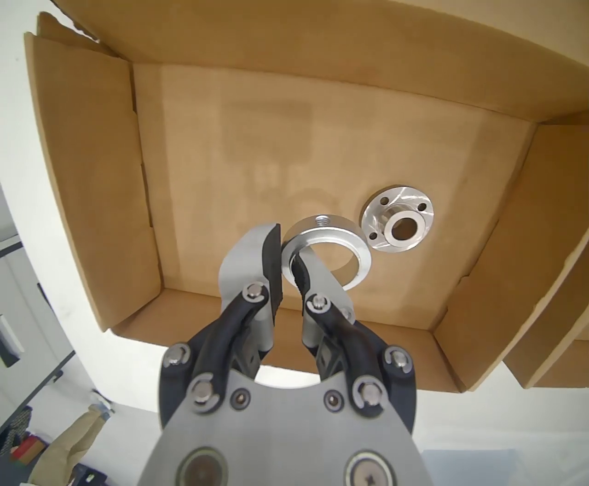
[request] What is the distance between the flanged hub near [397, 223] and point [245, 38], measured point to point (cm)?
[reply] It comes to 15.8 cm.
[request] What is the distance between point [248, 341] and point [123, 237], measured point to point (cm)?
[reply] It comes to 15.4 cm.
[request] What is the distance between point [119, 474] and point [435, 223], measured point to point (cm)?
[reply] It comes to 396.6 cm.
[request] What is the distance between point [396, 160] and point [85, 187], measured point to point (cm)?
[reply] It comes to 22.0 cm.
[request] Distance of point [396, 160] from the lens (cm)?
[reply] It's roughly 16.3 cm from the lens.
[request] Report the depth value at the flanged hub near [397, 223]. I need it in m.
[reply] It's about 0.168 m away.
